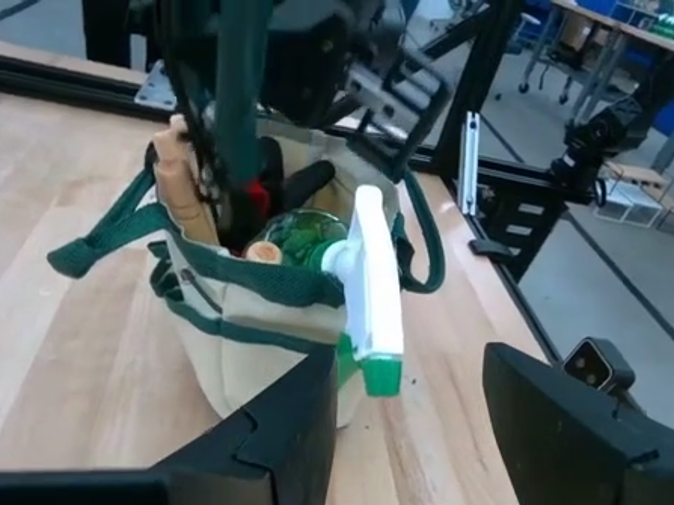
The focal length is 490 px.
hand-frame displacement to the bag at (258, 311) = Left 5.9 cm; down 3.9 cm; forward 11.6 cm.
